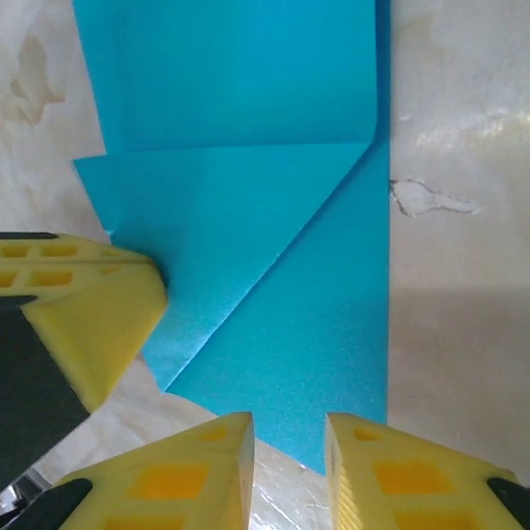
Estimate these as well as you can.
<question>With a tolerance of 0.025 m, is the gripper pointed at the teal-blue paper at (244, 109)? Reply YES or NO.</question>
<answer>NO</answer>
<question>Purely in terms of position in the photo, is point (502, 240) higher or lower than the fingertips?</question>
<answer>higher</answer>
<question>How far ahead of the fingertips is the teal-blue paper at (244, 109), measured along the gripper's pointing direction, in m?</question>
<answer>0.039 m</answer>
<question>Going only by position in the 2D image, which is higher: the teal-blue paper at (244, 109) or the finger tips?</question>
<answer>the teal-blue paper at (244, 109)</answer>
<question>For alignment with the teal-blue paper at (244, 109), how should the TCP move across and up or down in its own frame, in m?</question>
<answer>left 0.010 m, up 0.062 m</answer>
